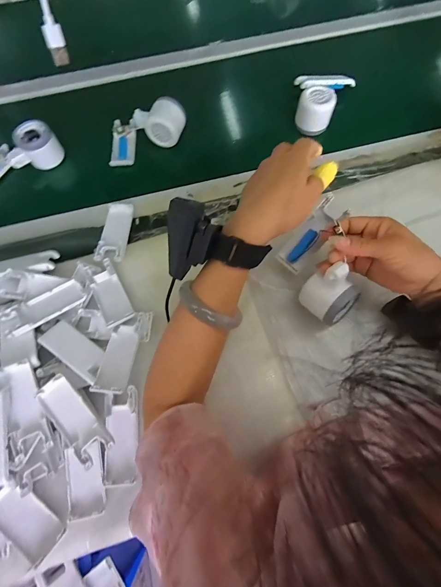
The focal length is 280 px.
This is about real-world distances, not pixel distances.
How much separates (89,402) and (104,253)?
0.201m

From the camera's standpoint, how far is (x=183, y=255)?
25.5 cm

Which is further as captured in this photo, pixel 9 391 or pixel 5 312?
pixel 5 312

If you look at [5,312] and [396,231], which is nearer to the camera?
[396,231]

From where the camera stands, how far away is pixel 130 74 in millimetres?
587

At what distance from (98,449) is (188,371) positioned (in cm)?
14.3

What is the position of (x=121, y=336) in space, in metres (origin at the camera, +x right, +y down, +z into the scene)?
(-0.129, 0.056, 0.361)

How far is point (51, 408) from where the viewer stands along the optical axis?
318mm

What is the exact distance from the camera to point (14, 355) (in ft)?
1.125

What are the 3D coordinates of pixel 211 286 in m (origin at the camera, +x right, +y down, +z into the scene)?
(-0.009, -0.007, 0.289)

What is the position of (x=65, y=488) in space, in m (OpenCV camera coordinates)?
(-0.172, 0.217, 0.309)

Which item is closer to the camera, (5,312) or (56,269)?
(5,312)

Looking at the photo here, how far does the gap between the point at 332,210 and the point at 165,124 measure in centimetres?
30.9

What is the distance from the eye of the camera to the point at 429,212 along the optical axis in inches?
17.59

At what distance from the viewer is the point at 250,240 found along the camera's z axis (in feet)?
0.853

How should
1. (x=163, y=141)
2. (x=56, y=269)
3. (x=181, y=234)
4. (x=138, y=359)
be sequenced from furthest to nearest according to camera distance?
(x=163, y=141)
(x=56, y=269)
(x=138, y=359)
(x=181, y=234)

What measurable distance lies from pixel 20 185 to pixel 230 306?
0.500 metres

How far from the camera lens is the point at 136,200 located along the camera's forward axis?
0.449 meters

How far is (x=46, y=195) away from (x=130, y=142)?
0.658 feet

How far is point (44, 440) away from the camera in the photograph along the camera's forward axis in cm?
31.3

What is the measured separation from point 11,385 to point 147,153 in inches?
17.78

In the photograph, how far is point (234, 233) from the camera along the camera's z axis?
26.1 centimetres

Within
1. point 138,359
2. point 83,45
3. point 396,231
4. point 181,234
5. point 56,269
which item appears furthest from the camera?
point 83,45
